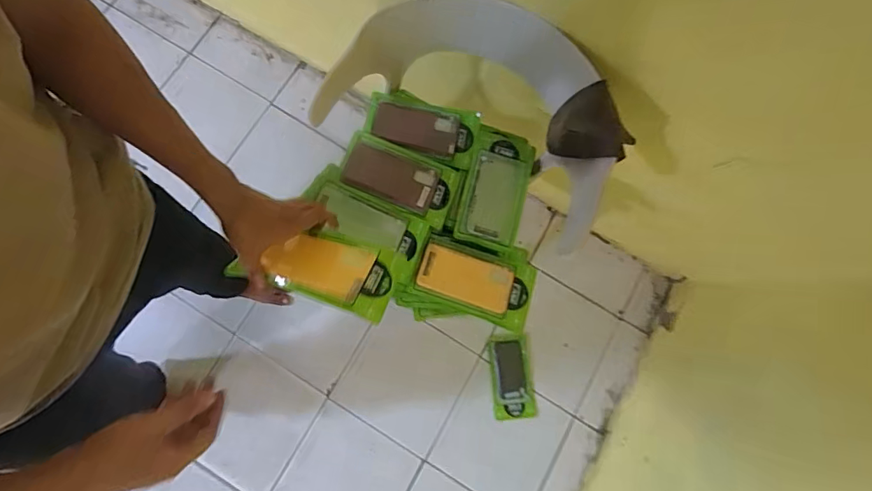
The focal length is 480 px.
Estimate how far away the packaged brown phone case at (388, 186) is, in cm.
86.1
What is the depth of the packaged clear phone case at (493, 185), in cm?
89.3
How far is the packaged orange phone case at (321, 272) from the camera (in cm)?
61.3
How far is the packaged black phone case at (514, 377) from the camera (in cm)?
130.0
